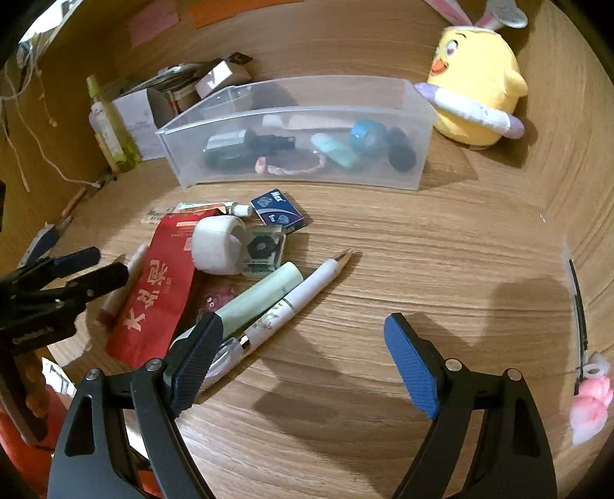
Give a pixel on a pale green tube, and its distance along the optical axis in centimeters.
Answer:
(264, 294), 13.0 centimeters

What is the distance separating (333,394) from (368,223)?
121mm

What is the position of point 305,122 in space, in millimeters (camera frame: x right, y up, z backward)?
(2, 102, -163)

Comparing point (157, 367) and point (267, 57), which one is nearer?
point (157, 367)

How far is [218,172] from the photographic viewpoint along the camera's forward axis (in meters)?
0.23

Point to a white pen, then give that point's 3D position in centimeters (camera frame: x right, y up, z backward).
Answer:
(303, 294), at (0.0, -2.3, -13.1)

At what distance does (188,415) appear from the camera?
100 millimetres

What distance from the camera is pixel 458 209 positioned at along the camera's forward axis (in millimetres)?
171

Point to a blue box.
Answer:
(279,210)

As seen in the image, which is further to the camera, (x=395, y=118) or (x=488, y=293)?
(x=395, y=118)

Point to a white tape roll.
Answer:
(217, 244)

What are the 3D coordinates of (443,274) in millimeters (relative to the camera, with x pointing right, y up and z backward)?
(93, -13, -136)

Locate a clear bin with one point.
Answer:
(291, 95)

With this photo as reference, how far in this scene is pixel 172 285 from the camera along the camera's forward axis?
138mm

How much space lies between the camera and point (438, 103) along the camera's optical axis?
188 mm

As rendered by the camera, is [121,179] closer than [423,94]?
No

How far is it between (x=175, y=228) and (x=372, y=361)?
160mm

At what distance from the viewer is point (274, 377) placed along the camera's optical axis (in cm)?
11.2

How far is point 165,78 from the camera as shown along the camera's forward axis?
24.7 cm

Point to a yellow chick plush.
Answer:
[476,77]

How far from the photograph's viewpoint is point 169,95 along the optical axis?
28.2 centimetres

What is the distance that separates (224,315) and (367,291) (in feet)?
0.28

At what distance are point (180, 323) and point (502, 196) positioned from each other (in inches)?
12.05
